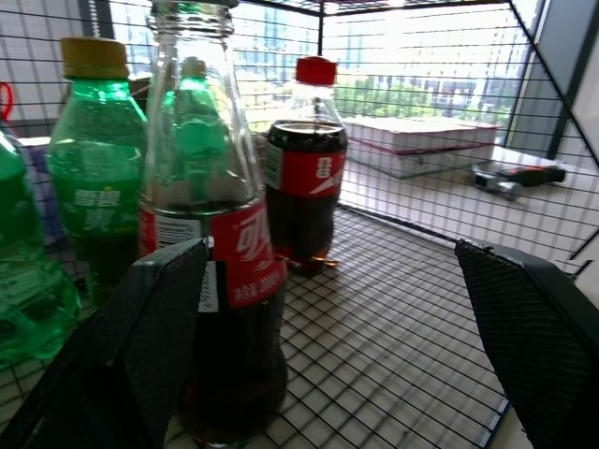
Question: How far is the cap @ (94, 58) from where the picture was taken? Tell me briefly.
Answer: Roughly 0.172 metres from the viewpoint.

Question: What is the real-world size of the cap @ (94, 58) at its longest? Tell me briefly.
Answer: close to 0.028 metres

